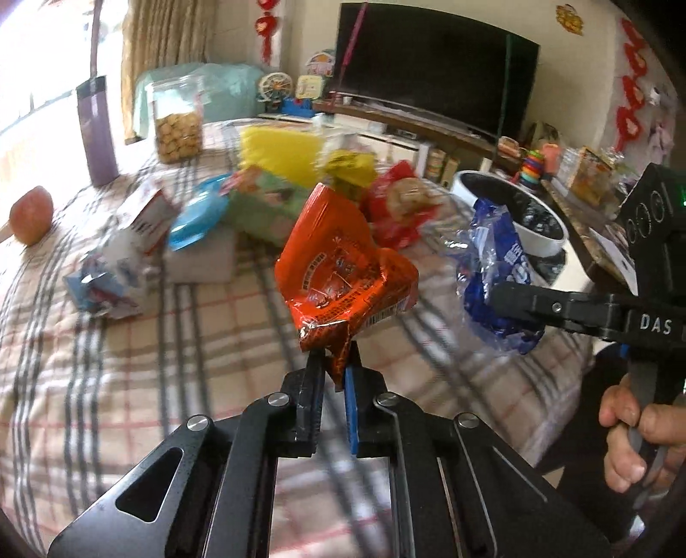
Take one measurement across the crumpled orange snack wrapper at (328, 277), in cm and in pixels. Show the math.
Actual size ≈ 5.2 cm
Opposite edges: (287, 241), (377, 321)
Size in the image = √((377 - 287)² + (321 - 241)²) = 120 px
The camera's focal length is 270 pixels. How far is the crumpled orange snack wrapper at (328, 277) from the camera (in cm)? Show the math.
Depth = focal length · actual size / size in the image = 270 · 5.2 / 120 = 11.7 cm
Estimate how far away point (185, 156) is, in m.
0.367
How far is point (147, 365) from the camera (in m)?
0.129
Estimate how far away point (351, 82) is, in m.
1.328
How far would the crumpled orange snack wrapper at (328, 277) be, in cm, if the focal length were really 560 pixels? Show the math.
Depth = focal length · actual size / size in the image = 560 · 5.2 / 120 = 24.3 cm
